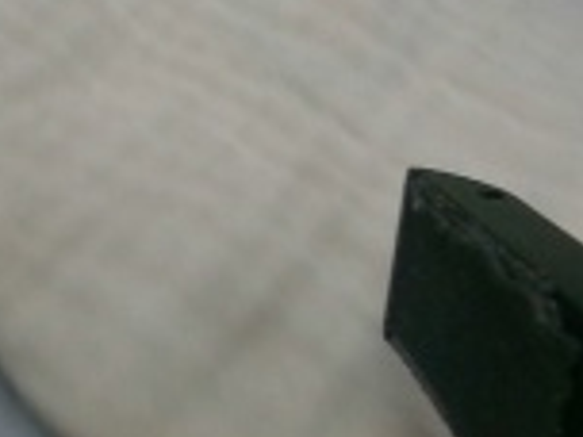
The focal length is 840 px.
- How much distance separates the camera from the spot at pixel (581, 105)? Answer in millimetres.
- It's roughly 156 mm from the lens.
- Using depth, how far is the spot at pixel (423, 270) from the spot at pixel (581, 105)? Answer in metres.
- The distance is about 0.069 m.
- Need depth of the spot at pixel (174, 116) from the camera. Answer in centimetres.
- 13.6 cm from the camera.
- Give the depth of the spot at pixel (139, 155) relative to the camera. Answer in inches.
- I'd estimate 5.2 in.
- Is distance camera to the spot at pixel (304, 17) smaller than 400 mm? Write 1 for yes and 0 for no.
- 1
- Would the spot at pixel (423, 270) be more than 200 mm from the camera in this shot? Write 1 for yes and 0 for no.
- 0
